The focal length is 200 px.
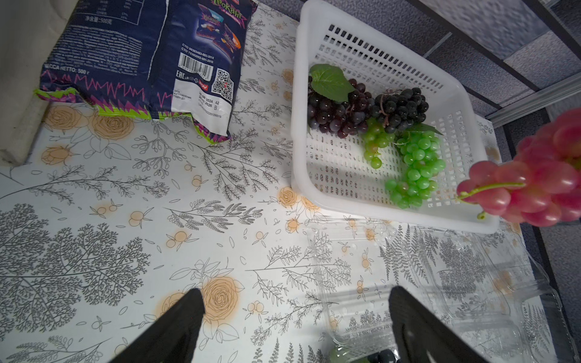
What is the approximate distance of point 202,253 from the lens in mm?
233

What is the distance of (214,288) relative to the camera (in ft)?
0.750

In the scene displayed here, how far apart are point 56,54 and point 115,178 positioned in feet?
0.391

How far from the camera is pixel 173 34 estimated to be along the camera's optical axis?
23.4 centimetres

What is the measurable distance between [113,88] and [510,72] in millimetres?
838

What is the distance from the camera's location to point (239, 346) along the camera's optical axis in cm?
22.4

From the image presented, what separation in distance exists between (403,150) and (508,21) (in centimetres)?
35.2

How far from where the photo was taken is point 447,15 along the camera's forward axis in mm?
413

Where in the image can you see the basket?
(392,216)

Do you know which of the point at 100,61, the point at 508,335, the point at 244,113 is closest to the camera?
the point at 100,61

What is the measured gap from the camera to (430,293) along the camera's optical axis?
0.357 m

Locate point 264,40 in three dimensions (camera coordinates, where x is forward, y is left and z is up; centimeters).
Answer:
(35.2, 4.9, 22.7)

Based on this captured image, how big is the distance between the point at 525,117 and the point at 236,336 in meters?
0.940

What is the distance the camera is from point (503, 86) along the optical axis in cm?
57.3

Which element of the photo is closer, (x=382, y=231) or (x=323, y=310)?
(x=323, y=310)

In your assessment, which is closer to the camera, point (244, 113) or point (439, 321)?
point (439, 321)

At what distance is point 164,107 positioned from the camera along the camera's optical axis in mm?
221

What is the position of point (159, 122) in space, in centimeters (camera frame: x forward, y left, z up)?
(25.0, 16.4, 6.6)
